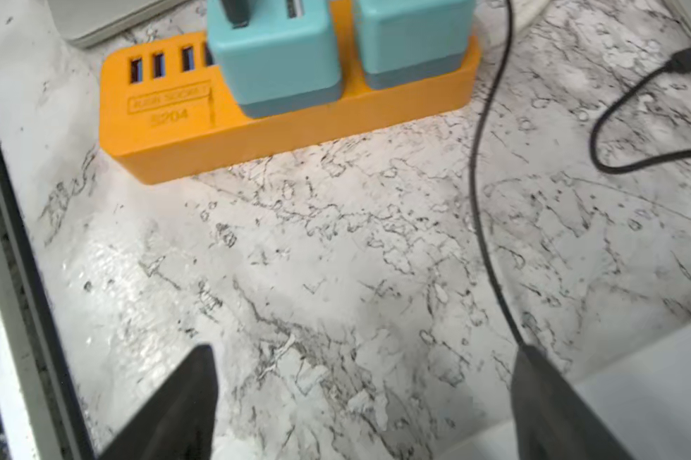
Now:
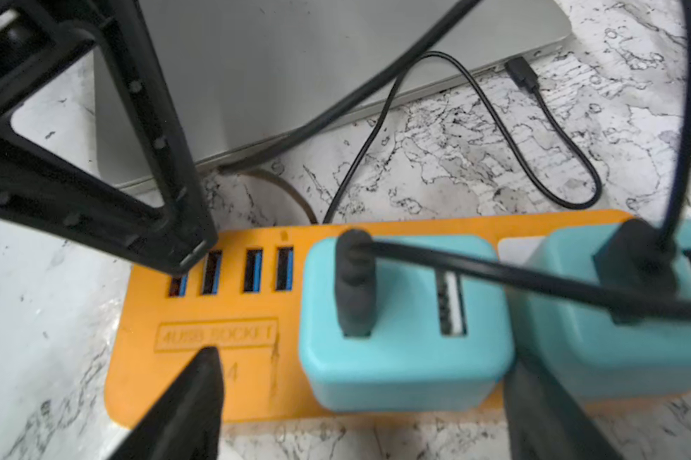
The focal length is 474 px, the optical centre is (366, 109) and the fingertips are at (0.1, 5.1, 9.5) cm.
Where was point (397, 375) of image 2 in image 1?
[265, 41]
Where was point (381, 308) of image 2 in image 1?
[252, 10]
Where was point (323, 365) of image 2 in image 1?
[223, 45]
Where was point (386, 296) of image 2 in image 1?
[254, 3]
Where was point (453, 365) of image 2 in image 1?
[297, 31]
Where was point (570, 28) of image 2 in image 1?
out of view
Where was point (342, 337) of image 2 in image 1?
[232, 29]
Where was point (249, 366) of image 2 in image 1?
[194, 109]
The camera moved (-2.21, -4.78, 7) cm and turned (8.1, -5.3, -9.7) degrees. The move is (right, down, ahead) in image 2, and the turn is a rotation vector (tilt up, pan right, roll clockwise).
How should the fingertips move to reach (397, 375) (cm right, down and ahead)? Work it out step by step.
Same point in image 1: (265, 41)
Lens distortion: small, but non-square pixels can throw off triangulation
Depth by eye: about 8.7 cm
Right of the camera: about 0.6 cm
Down from the camera: about 4.6 cm
Offset = (right, down, depth) - fingertips = (0.6, 4.6, 8.7) - (0.1, 5.1, 9.5) = (0.5, -0.5, -0.8) cm
Between the fingers? yes
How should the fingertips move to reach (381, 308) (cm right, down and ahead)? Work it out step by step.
Same point in image 1: (252, 10)
Lens distortion: small, but non-square pixels can throw off triangulation
Depth by eye: about 9.2 cm
Right of the camera: about 0.3 cm
Down from the camera: about 3.6 cm
Offset = (right, down, depth) - fingertips = (0.3, 3.6, 9.2) - (0.1, 5.1, 9.5) = (0.2, -1.5, -0.3) cm
Between the fingers? maybe
